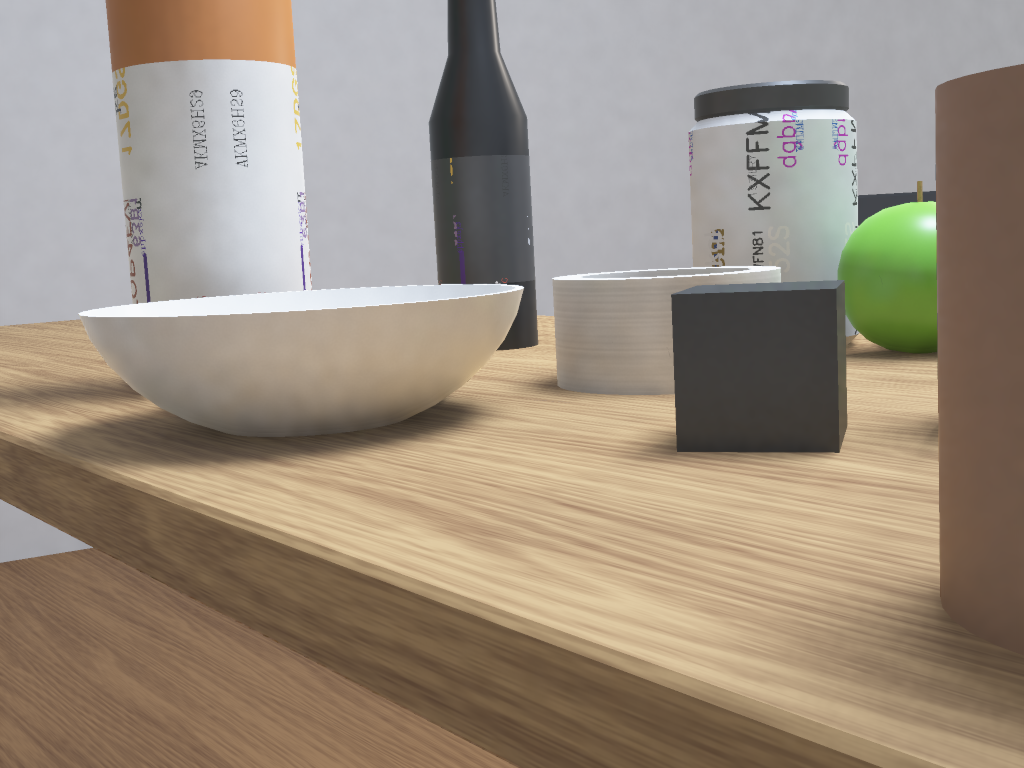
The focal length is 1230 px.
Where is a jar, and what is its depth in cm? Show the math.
Position in the image: (774, 178)
Edges: (690, 182), (856, 179)
Size in the image = √((856 - 690)² + (182 - 179)²) = 166 px
True size ≈ 8.6 cm
Distance = focal length · true size / size in the image = 1230 · 8.6 / 166 = 63.7 cm
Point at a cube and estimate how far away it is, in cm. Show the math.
Position in the image: (760, 367)
Edges: (674, 370), (845, 366)
Size in the image = √((845 - 674)² + (370 - 366)²) = 171 px
True size ≈ 5.0 cm
Distance = focal length · true size / size in the image = 1230 · 5.0 / 171 = 36.0 cm
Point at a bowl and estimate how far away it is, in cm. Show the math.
Position in the image: (305, 354)
Edges: (118, 374), (495, 351)
Size in the image = √((495 - 118)² + (374 - 351)²) = 378 px
True size ≈ 13.6 cm
Distance = focal length · true size / size in the image = 1230 · 13.6 / 378 = 44.3 cm
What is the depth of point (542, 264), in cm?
408.2
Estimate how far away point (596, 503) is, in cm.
31.3
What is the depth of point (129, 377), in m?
0.436
